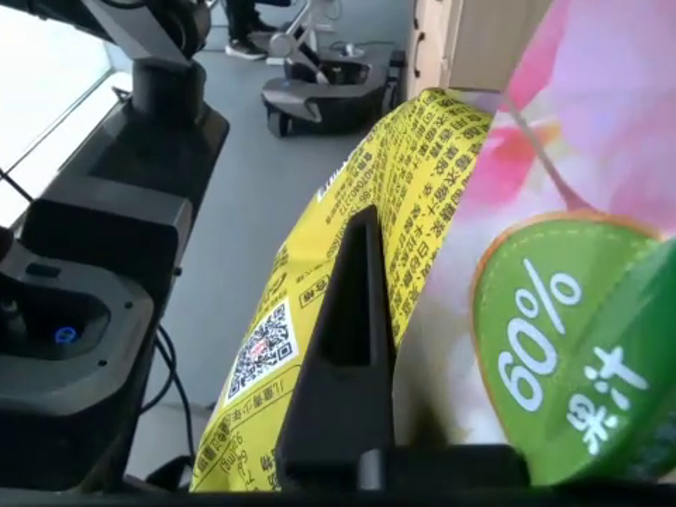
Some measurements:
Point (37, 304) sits 15.8 inches from the camera.
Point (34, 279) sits 16.0 inches from the camera.
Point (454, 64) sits 34.9 inches from the camera.
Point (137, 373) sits 15.4 inches from the camera.
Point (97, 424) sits 13.9 inches from the camera.
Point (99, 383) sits 14.2 inches from the camera.
